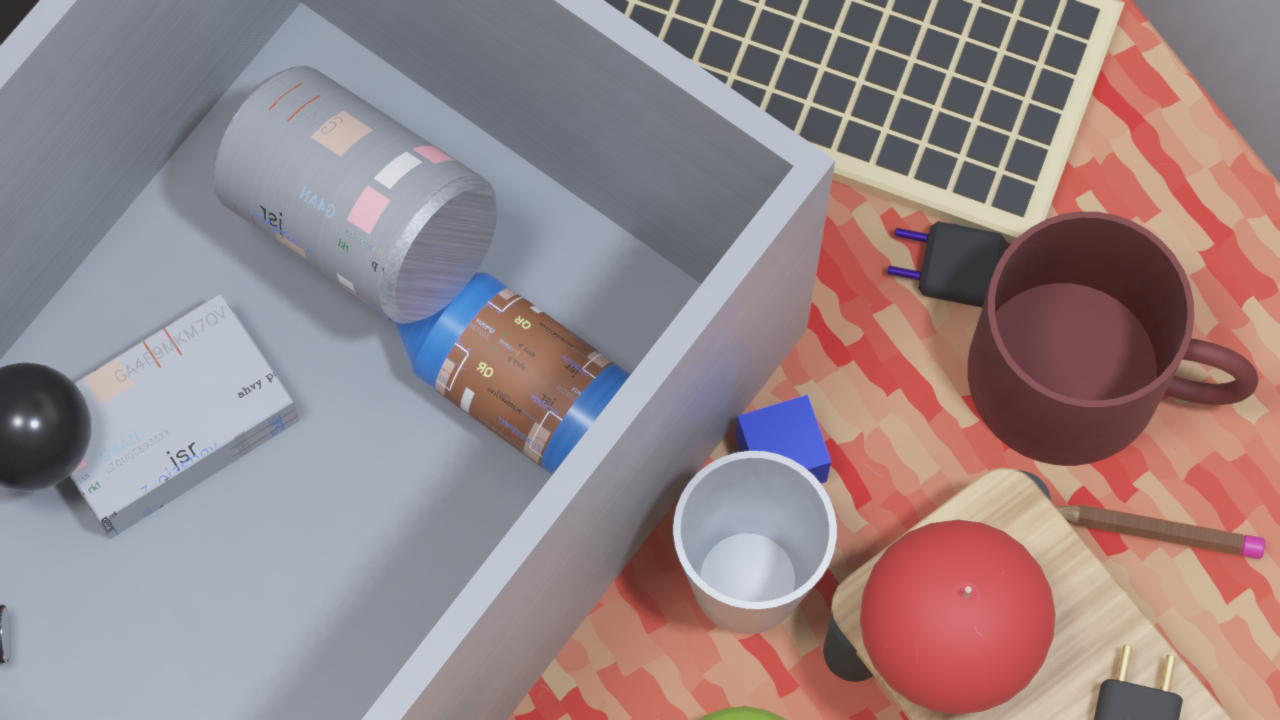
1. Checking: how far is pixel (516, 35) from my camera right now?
Approximately 1.47 meters.
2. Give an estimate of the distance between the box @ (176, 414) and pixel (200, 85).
~0.16 meters
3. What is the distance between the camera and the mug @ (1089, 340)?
Roughly 1.59 meters.
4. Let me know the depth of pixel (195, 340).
It's 1.55 meters away.
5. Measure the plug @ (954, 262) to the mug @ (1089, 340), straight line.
Roughly 0.07 meters.
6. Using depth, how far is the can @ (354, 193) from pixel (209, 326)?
Around 0.12 meters.
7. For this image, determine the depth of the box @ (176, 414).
1.54 meters or so.
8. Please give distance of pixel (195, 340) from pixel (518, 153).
Just about 0.18 meters.
